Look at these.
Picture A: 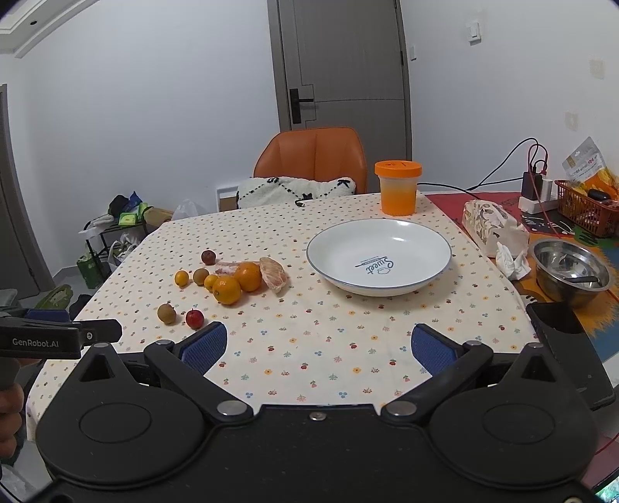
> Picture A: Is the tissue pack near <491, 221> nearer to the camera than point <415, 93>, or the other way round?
The tissue pack near <491, 221>.
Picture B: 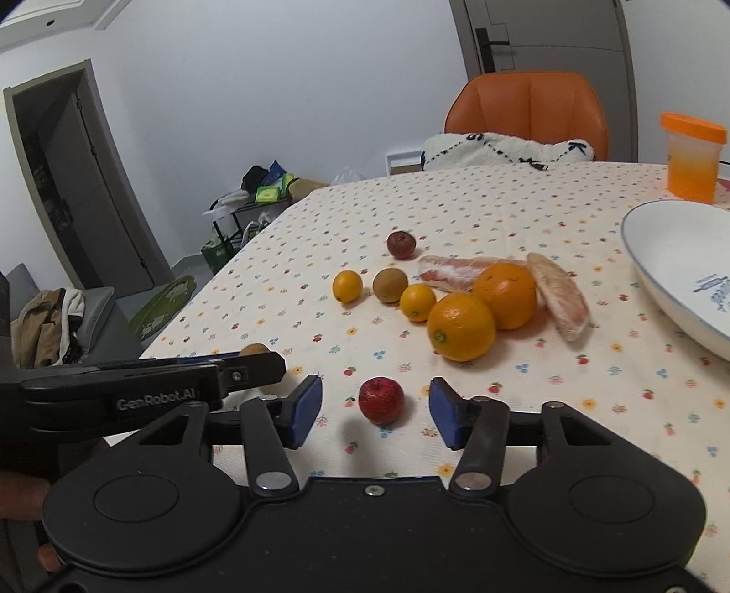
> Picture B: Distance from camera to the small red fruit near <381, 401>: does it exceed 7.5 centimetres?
Yes.
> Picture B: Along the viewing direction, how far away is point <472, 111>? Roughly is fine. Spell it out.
Eighty-three centimetres.
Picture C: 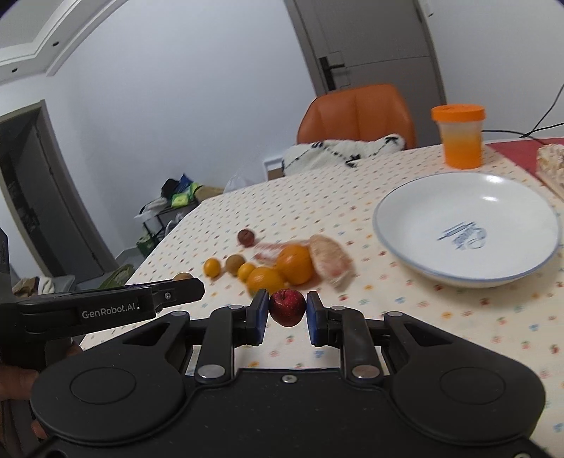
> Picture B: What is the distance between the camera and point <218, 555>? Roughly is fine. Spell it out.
Four centimetres.
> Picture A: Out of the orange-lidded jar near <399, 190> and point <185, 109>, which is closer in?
The orange-lidded jar near <399, 190>.
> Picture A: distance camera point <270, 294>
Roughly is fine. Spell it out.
Thirty-nine centimetres.
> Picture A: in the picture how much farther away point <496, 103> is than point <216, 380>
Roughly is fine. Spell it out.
Sixty centimetres.
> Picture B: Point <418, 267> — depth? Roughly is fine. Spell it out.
Twenty-seven centimetres.
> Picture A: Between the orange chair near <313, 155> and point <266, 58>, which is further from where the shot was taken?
Point <266, 58>.
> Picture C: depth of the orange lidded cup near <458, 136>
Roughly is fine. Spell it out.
Thirty-five centimetres.
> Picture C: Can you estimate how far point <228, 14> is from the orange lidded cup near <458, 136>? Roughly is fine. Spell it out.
One hundred seventy-six centimetres.
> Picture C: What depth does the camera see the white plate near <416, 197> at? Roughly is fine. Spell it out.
Thirty centimetres.
